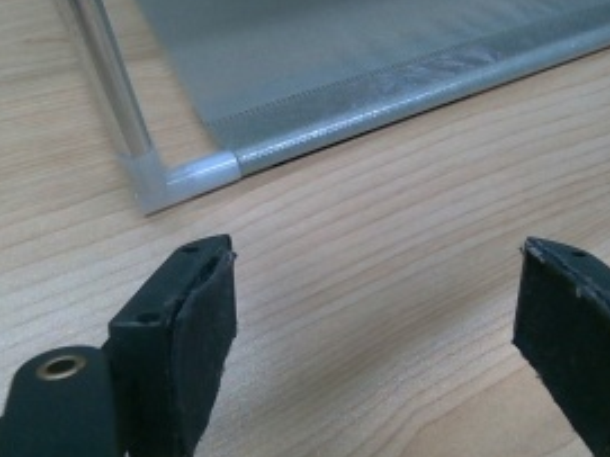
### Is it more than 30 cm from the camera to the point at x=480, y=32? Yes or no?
no

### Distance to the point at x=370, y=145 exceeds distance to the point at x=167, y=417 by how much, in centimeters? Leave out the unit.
11.8

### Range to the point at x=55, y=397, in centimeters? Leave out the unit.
6.1

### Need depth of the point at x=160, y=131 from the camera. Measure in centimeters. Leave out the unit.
19.0

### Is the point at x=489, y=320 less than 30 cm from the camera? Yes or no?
yes

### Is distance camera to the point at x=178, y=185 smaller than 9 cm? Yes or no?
no

